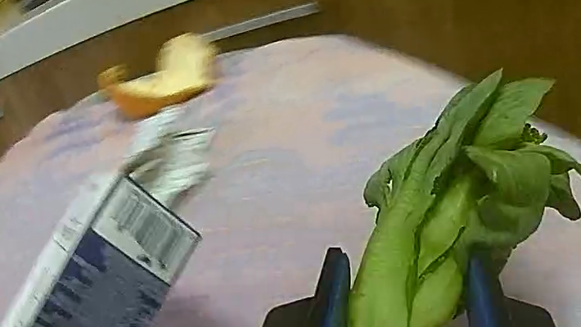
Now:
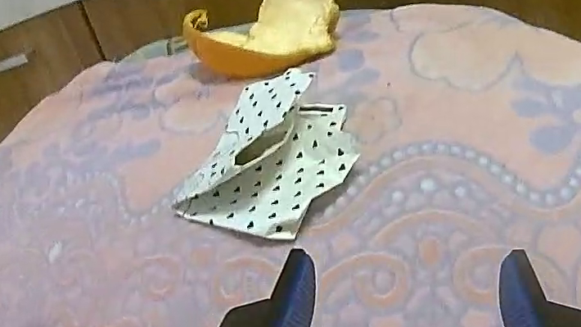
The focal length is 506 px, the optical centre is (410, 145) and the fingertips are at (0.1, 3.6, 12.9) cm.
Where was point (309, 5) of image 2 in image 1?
[194, 53]
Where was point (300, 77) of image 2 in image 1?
[176, 111]
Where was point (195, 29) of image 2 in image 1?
[114, 81]
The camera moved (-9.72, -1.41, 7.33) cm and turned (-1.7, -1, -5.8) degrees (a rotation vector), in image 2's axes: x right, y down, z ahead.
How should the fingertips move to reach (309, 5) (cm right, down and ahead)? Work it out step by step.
Same point in image 1: (194, 53)
Lens distortion: too large to triangulate
Estimated depth ≈ 32.0 cm
Right of the camera ≈ -6.6 cm
Down from the camera ≈ -9.3 cm
Offset = (right, down, depth) − fingertips = (-6.6, -9.3, 32.0) − (0.1, 3.6, 12.9) = (-6.7, -12.9, 19.1) cm
Is that point where the fingertips would close? no
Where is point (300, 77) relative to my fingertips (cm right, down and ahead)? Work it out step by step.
Same point in image 1: (176, 111)
Lens distortion: too large to triangulate
Estimated depth ≈ 24.4 cm
Right of the camera ≈ -5.4 cm
Down from the camera ≈ -3.4 cm
Offset = (right, down, depth) − fingertips = (-5.4, -3.4, 24.4) − (0.1, 3.6, 12.9) = (-5.5, -7.0, 11.5) cm
Is that point where the fingertips would close? no
